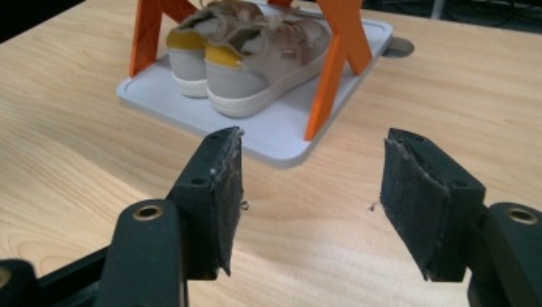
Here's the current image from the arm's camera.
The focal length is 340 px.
Operator: What's the depth of the orange legs seen at (337, 36) in this frame in centimetres? Digits only.
Robot: 26.4
Operator: Measured from the camera, is the surface at (36, 137) farther than the surface at (538, 194)? Return a boolean.
Robot: True
Operator: What is the distance between the camera and the surface at (454, 155) in centimetres? Digits only.
Robot: 27.7
Operator: Distance between the orange legs seen at (337, 36) and the surface at (292, 217) please
In centimetres, please. Digits only.
Robot: 14.6
Operator: Of the two, the surface at (292, 217) and the surface at (126, 116), which is closest to the camera?
Robot: surface at (292, 217)
